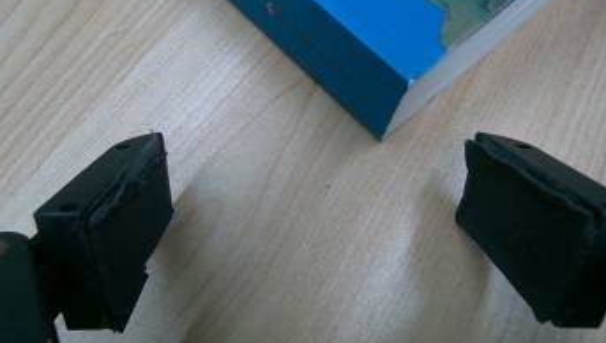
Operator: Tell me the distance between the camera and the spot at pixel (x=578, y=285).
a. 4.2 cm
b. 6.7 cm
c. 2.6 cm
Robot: b.
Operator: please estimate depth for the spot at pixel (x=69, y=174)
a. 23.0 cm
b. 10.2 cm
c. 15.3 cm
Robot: b.
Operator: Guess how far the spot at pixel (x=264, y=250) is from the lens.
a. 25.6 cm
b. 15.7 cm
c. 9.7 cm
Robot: c.
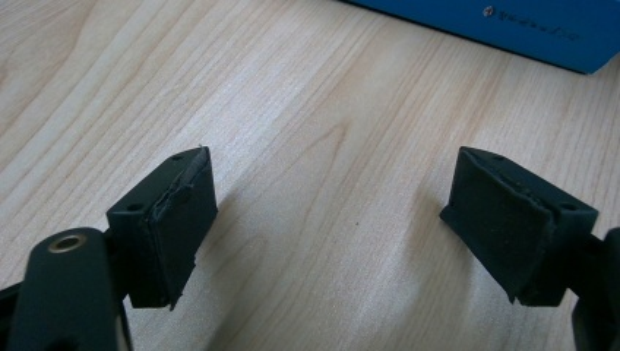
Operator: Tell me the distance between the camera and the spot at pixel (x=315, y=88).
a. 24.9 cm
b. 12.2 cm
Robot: b.
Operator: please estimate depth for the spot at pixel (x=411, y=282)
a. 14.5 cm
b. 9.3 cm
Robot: b.
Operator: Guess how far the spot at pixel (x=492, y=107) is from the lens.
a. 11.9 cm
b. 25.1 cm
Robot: a.
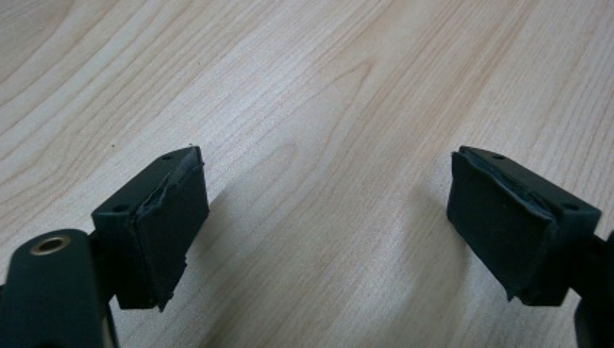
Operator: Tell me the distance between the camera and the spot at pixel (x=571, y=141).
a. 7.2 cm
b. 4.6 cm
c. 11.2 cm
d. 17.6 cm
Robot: c.
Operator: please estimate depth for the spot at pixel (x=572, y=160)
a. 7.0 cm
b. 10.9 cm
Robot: b.
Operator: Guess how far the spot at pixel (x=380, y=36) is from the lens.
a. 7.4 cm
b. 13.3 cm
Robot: b.
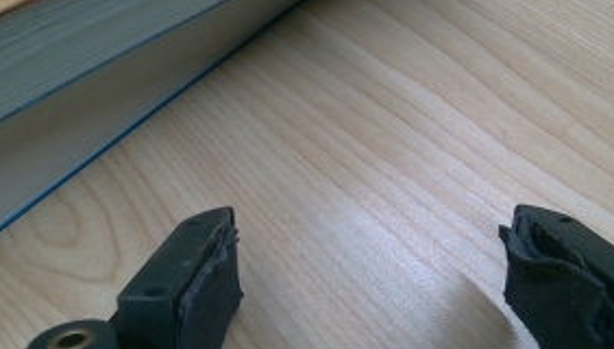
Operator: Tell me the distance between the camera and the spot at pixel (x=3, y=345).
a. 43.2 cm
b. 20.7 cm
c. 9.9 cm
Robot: c.
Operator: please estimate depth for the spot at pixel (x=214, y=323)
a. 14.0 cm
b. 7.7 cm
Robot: b.
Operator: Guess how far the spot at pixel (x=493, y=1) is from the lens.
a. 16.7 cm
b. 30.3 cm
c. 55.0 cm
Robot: a.
